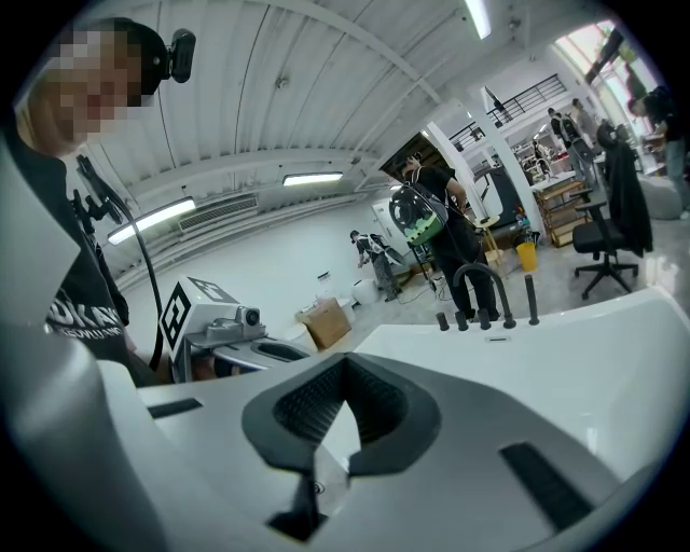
- Which of the two, the point at <323, 210> or the point at <475, 348>, is further from the camera?
- The point at <323, 210>
- Give me the direct distance from the point at <312, 195> to the point at <341, 262>. Roughly is fine.
- 6ft
- Looking from the camera, how much further away is the point at <312, 195> than the point at <208, 165>? Roughly is fine.
- 7ft
- Say the depth of the point at <419, 189>. Roughly is fine.
- 3ft
